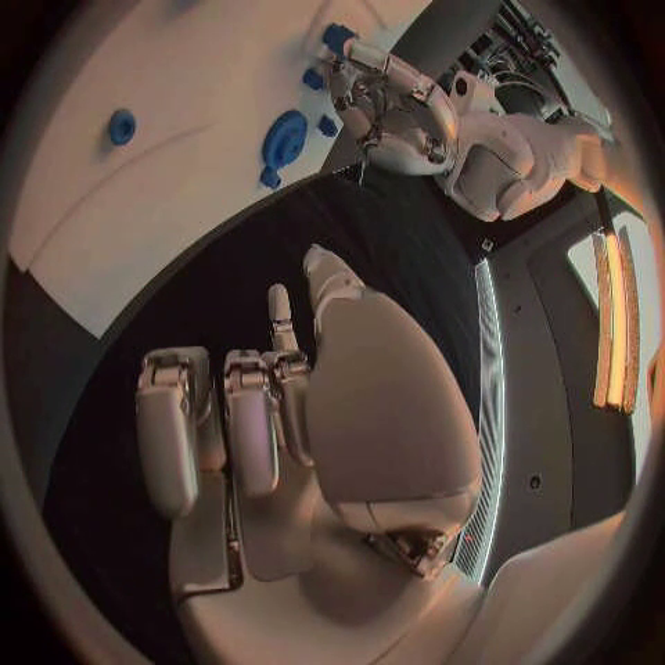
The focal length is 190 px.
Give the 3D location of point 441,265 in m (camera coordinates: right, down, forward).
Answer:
(0.969, -0.460, 1.390)

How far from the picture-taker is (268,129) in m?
0.143

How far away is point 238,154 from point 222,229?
0.295ft

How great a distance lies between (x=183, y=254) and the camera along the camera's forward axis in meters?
0.168

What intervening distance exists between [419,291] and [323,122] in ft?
3.531

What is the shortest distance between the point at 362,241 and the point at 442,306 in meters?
0.768

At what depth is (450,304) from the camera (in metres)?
1.312

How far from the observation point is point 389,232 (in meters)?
1.089

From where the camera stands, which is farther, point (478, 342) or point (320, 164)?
point (478, 342)

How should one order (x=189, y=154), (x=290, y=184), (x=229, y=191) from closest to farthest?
1. (x=189, y=154)
2. (x=229, y=191)
3. (x=290, y=184)

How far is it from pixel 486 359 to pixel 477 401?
34.6 centimetres

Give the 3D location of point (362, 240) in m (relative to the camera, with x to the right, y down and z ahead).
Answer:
(0.180, -0.385, 0.921)

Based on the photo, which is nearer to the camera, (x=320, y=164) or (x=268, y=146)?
(x=268, y=146)

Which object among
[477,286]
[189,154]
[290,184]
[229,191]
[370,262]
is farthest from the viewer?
[477,286]

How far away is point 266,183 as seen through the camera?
198mm

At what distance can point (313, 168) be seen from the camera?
0.960 feet

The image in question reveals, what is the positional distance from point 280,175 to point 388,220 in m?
1.087

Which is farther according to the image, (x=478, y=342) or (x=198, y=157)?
(x=478, y=342)

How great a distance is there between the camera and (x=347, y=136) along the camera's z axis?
289 millimetres

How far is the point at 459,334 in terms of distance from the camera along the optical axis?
1.275 meters

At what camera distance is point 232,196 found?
178 mm

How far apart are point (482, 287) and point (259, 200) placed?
98.69 inches

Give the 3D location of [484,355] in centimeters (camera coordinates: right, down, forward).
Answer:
(144.9, 16.9, 137.3)
